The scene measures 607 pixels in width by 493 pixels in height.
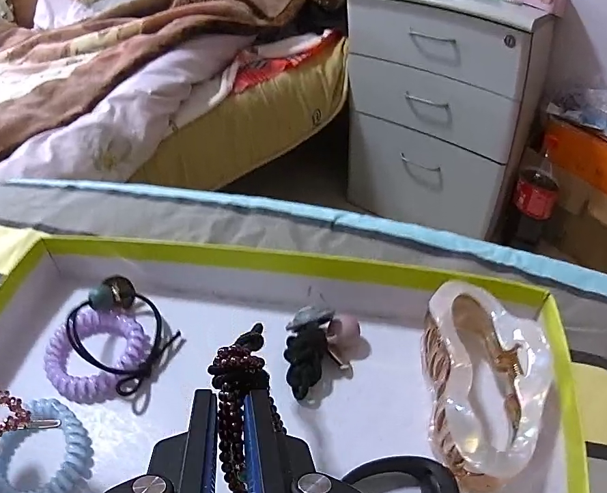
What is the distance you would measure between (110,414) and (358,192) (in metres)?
0.987

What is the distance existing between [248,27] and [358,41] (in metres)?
0.234

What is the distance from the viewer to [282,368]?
18.4 centimetres

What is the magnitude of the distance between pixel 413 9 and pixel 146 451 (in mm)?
843

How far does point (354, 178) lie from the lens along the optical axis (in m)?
1.077

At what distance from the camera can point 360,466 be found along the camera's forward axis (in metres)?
0.138

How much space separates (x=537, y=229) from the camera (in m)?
0.909

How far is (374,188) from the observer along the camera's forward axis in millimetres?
1056

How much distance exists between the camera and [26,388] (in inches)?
6.61

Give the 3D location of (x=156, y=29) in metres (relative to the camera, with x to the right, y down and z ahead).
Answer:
(-0.316, -0.524, 0.853)

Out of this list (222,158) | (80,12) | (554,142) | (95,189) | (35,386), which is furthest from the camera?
(80,12)

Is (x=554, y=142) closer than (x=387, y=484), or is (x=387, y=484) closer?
(x=387, y=484)

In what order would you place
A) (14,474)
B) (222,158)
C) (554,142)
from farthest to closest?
(554,142)
(222,158)
(14,474)

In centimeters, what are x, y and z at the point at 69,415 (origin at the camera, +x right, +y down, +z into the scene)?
(-10.4, 7.5, 15.6)

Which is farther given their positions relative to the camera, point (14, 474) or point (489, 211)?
point (489, 211)

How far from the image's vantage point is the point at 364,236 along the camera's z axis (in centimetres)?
25.4

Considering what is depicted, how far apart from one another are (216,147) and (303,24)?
17.31 inches

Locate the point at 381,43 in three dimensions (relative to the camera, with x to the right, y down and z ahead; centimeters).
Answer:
(17.8, -42.8, 80.7)

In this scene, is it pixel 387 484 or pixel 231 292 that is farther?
pixel 231 292

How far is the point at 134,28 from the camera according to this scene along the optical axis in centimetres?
88.6

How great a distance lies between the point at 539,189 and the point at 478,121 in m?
0.222

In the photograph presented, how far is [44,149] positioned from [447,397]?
0.569 metres

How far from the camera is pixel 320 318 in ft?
0.597
